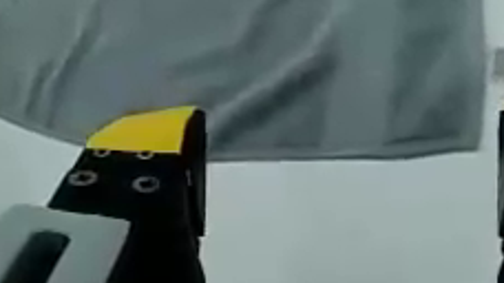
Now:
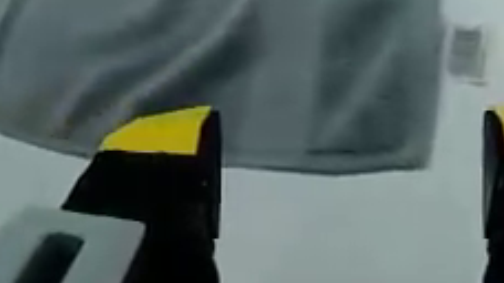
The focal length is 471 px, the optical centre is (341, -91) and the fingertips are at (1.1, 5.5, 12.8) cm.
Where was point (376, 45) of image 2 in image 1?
[435, 62]
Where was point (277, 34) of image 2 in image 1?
[352, 57]
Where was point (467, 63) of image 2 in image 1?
out of view
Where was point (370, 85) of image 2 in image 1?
[432, 91]
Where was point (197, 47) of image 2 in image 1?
[281, 68]
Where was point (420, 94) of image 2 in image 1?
[472, 96]
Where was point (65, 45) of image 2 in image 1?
[149, 67]
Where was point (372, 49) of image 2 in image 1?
[432, 66]
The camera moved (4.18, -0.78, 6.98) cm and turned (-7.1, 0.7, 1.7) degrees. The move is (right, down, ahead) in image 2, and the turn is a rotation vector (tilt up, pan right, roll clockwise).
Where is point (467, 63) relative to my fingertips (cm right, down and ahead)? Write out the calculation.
Match in image 1: out of view, so can't triangulate
Depth by eye ~ 20.7 cm
Right of the camera ~ 5.9 cm
Down from the camera ~ 7.2 cm
Offset = (right, down, depth) - fingertips = (5.9, 7.2, 20.7) - (1.1, 5.5, 12.8) = (4.8, 1.7, 7.9) cm
If I closed now, would that point be between the fingertips? no
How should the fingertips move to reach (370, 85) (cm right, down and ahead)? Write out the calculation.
Match in image 1: (432, 91)
Lens distortion: too large to triangulate
Depth by eye ~ 21.4 cm
Right of the camera ~ 1.4 cm
Down from the camera ~ 8.4 cm
Offset = (right, down, depth) - fingertips = (1.4, 8.4, 21.4) - (1.1, 5.5, 12.8) = (0.3, 2.9, 8.6) cm
If I closed now, would that point be between the fingertips? no
